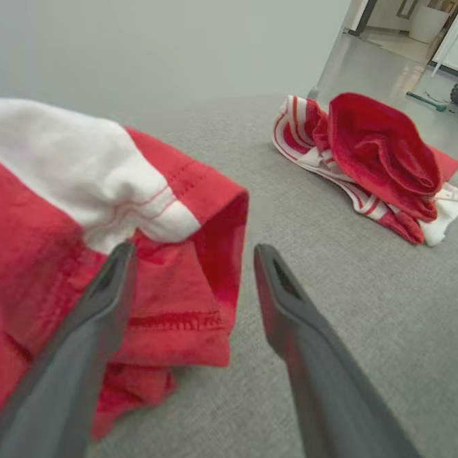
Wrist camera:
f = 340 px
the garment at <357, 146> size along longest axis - 18.5 centimeters
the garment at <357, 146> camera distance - 28.5 centimeters
